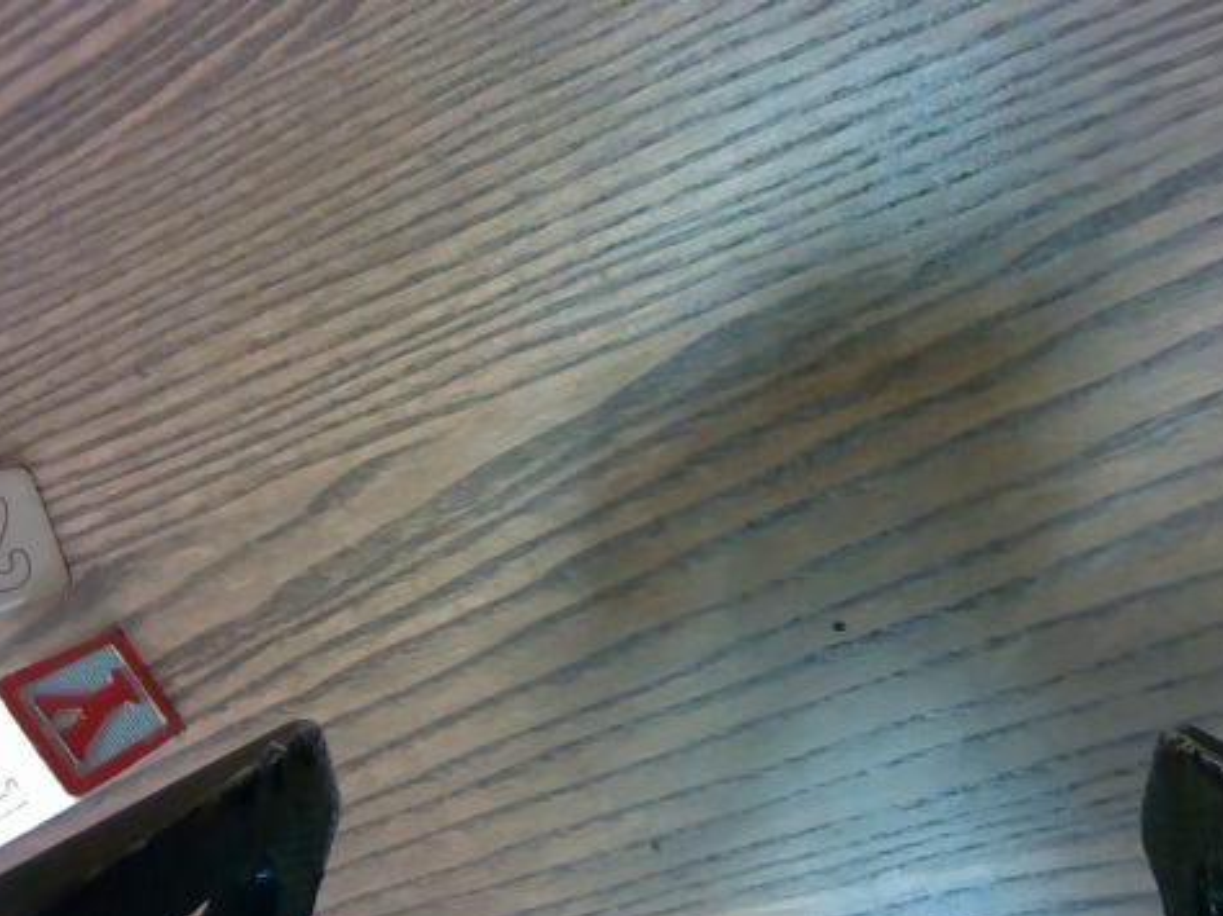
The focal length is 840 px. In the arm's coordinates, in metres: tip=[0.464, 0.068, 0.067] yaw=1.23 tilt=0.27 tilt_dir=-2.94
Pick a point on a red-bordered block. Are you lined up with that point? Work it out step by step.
Red-bordered block: at (89, 707)
Going straight down, the gripper lands at: (787, 565)
Gap right in the picture ≈ -0.152 m
Gap up in the picture ≈ -0.036 m
Picture right, in the arm's axes = (cos(yaw), sin(yaw)) = (cos(1.23), sin(1.23)) = (0.334, 0.942)
Picture up, in the arm's axes = (-sin(yaw), cos(yaw)) = (-0.942, 0.334)
Move = gap right × picture right + gap up × picture up = -0.152 × (0.334, 0.942) + (-0.036) × (-0.942, 0.334) = (-0.017, -0.155) m
Goal = tip + move = (0.464, 0.068) + (-0.017, -0.155) = (0.447, -0.087) m
Length of the move = √((-0.017)² + (-0.155)²) = 0.156 m
Lined up (within 0.02 m)? 0.156 ≥ 0.02, so no
